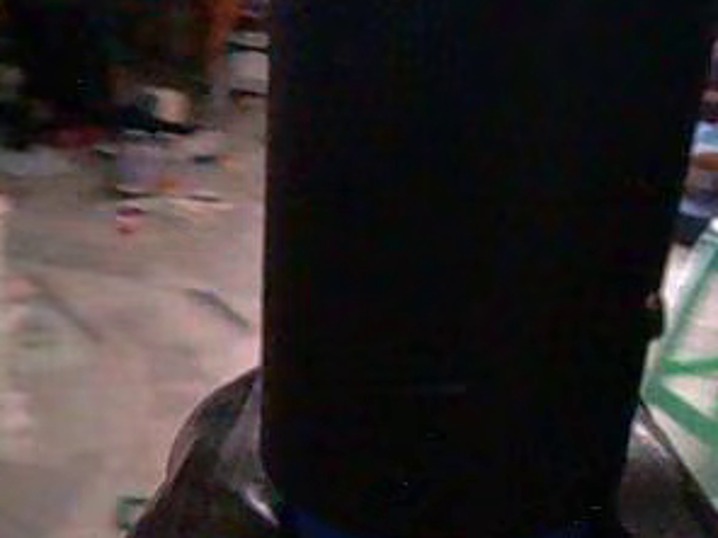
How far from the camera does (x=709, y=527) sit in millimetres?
68

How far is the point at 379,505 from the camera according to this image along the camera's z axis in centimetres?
6.2

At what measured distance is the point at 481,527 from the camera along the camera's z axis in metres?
0.06

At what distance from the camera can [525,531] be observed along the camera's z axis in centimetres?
6.3
